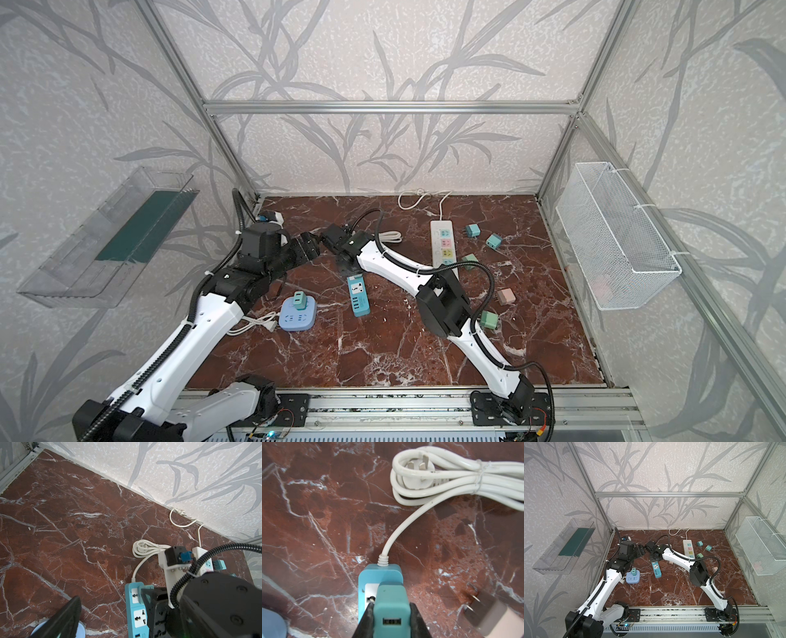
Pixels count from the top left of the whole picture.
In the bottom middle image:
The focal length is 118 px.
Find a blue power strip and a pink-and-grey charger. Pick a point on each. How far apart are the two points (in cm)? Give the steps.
Blue power strip: at (381, 572), depth: about 12.5 cm
Pink-and-grey charger: at (494, 620), depth: about 12.7 cm
Gap in the image plane: about 13.3 cm
Depth gap = 12.7 - 12.5 = 0.2 cm
Total distance = sqrt(gap in the image plane^2 + depth gap^2) = sqrt(13.3^2 + 0.2^2) = 13.3 cm
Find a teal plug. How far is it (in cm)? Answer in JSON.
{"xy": [391, 597], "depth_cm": 8.8}
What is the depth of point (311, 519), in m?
0.161
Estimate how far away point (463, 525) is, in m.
0.154
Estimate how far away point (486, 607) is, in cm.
13.3
